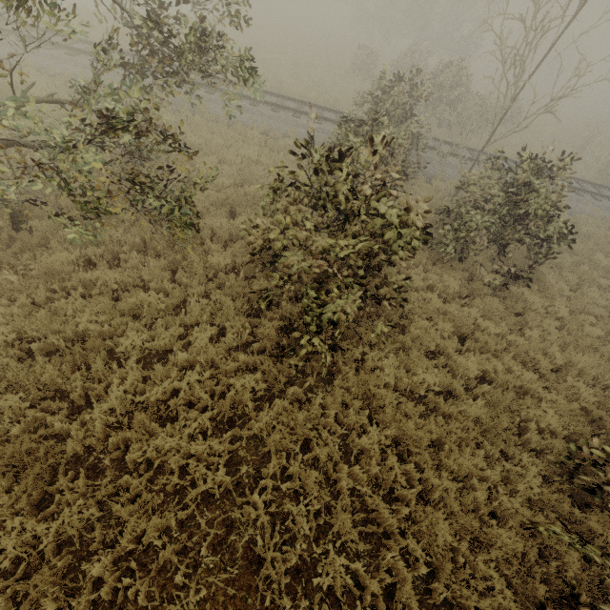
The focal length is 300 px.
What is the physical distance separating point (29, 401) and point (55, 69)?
1445cm

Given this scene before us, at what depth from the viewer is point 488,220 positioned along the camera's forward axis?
27.2ft

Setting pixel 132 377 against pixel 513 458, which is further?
pixel 513 458

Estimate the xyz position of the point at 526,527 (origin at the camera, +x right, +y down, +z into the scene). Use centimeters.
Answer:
(313, 314, 430)

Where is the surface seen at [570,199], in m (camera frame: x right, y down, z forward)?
(12.84, -5.09, 14.75)

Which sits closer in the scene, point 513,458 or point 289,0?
point 513,458

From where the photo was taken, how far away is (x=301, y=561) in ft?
13.8

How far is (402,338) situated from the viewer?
22.7 ft

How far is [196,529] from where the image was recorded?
419cm

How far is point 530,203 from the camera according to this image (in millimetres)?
7543

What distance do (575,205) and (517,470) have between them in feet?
49.4

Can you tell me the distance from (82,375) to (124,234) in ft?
11.6

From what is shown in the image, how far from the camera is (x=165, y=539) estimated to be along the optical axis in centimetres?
381

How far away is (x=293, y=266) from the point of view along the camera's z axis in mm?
4363

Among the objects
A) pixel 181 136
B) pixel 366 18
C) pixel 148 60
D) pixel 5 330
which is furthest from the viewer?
pixel 366 18

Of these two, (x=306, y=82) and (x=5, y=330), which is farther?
(x=306, y=82)

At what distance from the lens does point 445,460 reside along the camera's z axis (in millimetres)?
5301

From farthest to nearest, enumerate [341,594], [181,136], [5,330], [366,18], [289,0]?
[289,0] > [366,18] > [181,136] > [5,330] > [341,594]

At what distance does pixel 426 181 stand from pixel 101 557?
15.1 metres

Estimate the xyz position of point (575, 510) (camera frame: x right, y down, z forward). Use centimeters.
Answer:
(432, 328, 488)

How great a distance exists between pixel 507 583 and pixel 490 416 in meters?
2.61

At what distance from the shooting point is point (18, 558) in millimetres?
3668
